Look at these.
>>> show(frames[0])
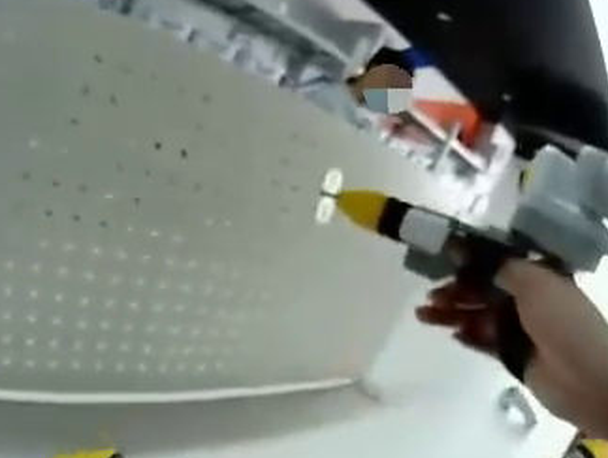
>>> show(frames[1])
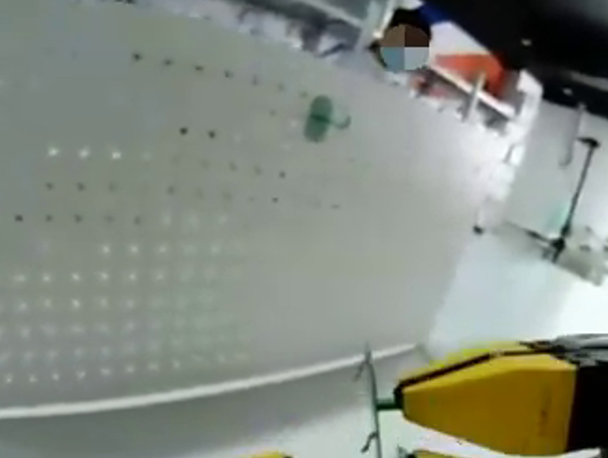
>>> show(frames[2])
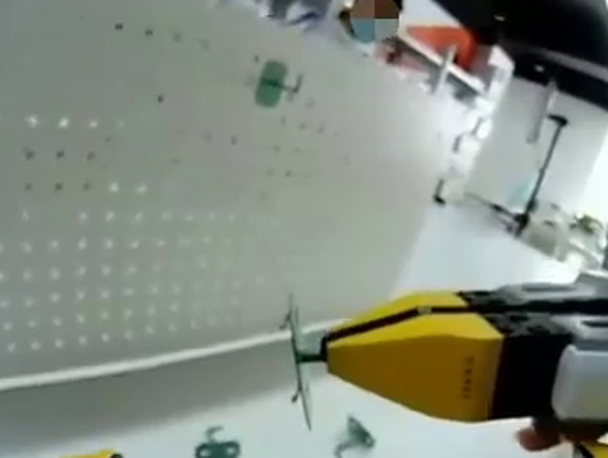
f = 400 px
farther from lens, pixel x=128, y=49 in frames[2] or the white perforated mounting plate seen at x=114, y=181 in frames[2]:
the white perforated mounting plate seen at x=114, y=181 in frames[2]
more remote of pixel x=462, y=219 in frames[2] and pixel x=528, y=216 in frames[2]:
pixel x=528, y=216 in frames[2]
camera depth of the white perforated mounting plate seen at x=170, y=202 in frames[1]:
326 millimeters
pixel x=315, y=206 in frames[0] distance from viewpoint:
452 millimeters
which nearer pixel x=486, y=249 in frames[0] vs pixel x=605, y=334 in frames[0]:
pixel x=605, y=334 in frames[0]
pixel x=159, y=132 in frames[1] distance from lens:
299 millimeters
